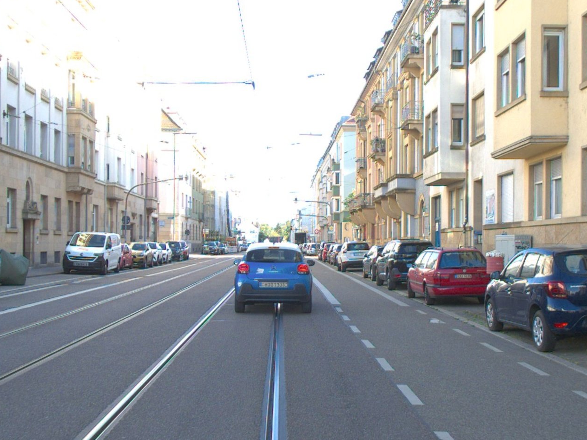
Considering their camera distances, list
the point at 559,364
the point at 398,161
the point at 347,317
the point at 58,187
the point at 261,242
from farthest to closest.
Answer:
the point at 398,161 → the point at 58,187 → the point at 261,242 → the point at 347,317 → the point at 559,364

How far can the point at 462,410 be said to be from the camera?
22.8 ft

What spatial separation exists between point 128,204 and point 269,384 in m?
54.4

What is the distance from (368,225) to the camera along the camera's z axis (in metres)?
63.8

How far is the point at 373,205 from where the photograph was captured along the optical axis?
6118 centimetres

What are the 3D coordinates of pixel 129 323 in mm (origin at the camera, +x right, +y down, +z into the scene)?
(-3094, 1865, 14165)

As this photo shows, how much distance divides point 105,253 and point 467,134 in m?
17.6

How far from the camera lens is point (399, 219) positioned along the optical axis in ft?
159

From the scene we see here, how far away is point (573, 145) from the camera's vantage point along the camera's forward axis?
1977cm

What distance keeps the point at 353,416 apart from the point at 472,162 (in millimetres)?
24769

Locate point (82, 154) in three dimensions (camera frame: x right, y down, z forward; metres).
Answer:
(-12.27, -3.62, 44.13)

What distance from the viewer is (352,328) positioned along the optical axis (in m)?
13.6

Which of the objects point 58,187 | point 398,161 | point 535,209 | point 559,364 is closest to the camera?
point 559,364

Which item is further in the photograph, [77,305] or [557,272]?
[77,305]

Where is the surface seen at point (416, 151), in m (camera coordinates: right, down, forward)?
(6.99, -3.75, 42.77)

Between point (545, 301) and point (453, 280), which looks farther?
point (453, 280)

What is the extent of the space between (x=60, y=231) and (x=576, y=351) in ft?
117

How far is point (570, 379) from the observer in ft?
29.2

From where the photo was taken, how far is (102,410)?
6.90 metres

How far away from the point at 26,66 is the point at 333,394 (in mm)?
32999

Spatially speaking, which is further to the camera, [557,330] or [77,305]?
[77,305]

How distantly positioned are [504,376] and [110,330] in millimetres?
7162

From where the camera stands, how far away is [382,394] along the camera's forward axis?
7.60 meters
